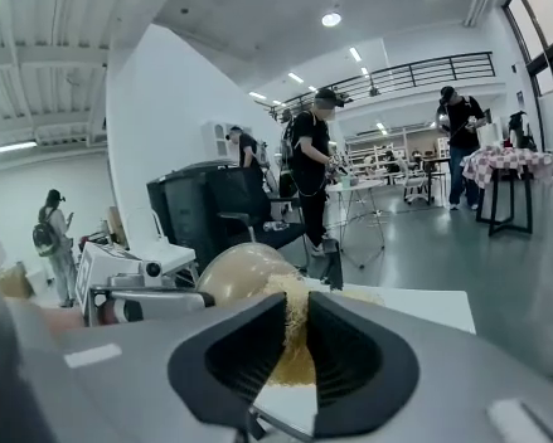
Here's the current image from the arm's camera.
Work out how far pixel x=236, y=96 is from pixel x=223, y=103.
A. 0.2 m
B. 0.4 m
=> B
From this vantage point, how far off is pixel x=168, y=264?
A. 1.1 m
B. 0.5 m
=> A
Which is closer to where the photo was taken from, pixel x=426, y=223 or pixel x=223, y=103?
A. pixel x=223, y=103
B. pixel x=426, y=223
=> B
